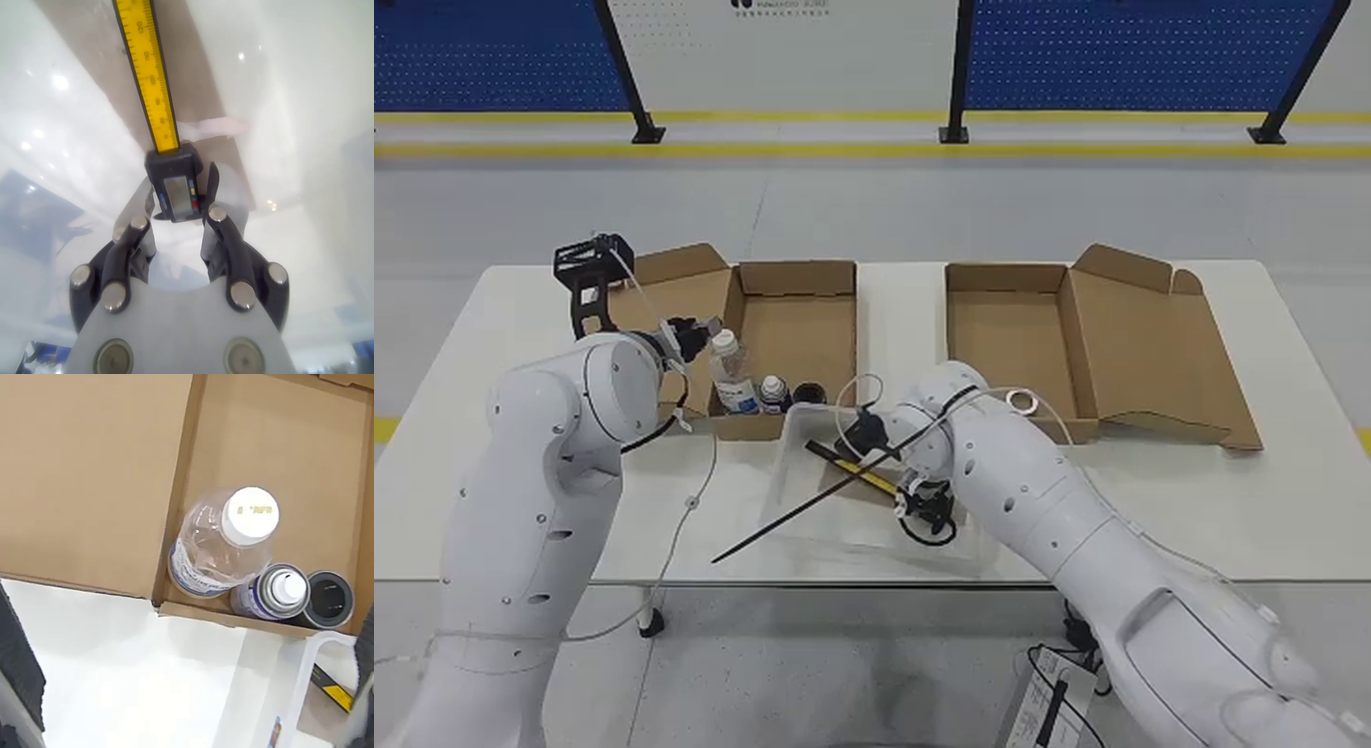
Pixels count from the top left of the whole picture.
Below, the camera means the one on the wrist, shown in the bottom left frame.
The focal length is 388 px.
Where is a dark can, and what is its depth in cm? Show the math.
Location: (327, 600)
Endpoints: (322, 630), (335, 573)
Size in the image = √((335 - 322)² + (630 - 573)²) = 58 px
Actual size ≈ 5.1 cm
Distance from the camera = focal length × actual size / size in the image = 388 × 5.1 / 58 = 34.1 cm
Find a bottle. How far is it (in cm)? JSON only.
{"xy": [229, 542], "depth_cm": 22.8}
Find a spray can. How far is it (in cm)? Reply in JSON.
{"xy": [275, 590], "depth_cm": 29.7}
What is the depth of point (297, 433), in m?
0.428
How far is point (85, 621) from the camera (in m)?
0.370
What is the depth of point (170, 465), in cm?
33.5
